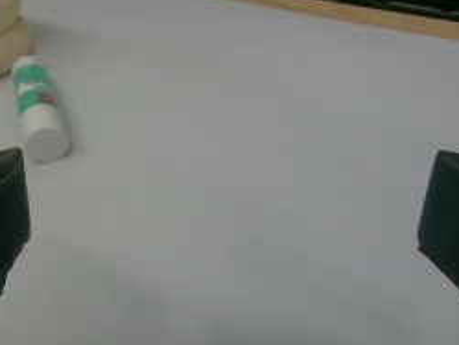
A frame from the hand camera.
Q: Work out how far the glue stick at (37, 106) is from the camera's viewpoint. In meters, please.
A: 0.243m
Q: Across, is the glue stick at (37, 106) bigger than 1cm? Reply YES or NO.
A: YES
